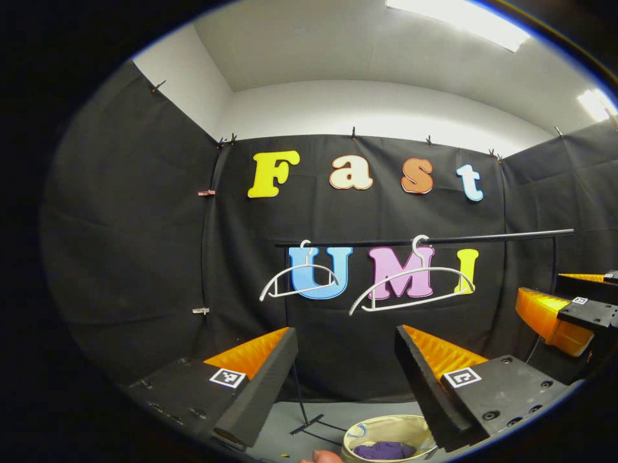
**Question:** I'm trying to figure out if the spot at pixel (390,354) or the black rail @ (449,240) is closer to the camera. Which?
a: the spot at pixel (390,354)
b: the black rail @ (449,240)
**Answer:** b

**Question:** is the spot at pixel (497,289) behind the spot at pixel (231,135) depth-wise
a: No
b: Yes
**Answer:** a

**Question:** I'd like the distance from the camera to the spot at pixel (453,315).
a: 85.5 cm
b: 153.8 cm
**Answer:** a

**Question:** Quick one: depth of the spot at pixel (369,130)?
a: 114.6 cm
b: 76.4 cm
c: 172.0 cm
d: 50.9 cm
**Answer:** a

**Question:** Guess how far the spot at pixel (364,363) is from the lens.
a: 88.4 cm
b: 174.9 cm
**Answer:** a

**Question:** What's the straight distance from the spot at pixel (453,315) over to the black rail @ (449,240)?
a: 54.4 cm
b: 82.1 cm
**Answer:** b

**Question:** What depth would a depth sensor at the camera report for the spot at pixel (508,244)?
a: 39.8 cm
b: 80.8 cm
**Answer:** b

